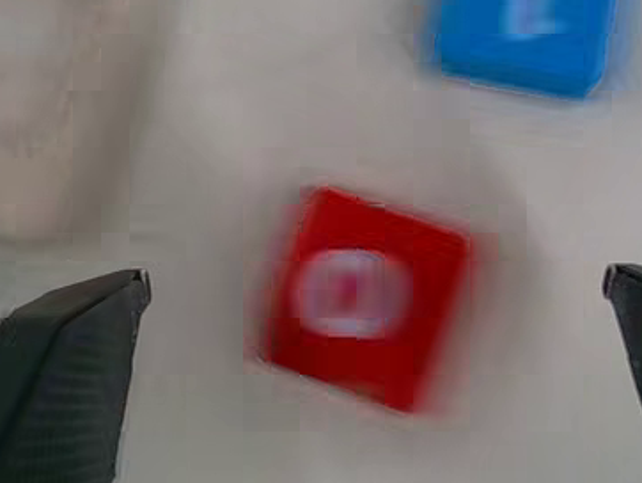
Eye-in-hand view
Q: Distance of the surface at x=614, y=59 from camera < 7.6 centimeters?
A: No.
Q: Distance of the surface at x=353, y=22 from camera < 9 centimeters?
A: No.
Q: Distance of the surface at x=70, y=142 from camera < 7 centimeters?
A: No.
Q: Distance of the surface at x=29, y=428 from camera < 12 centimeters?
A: Yes.
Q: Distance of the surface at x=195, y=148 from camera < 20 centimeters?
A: Yes.
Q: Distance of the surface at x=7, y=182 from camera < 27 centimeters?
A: Yes.
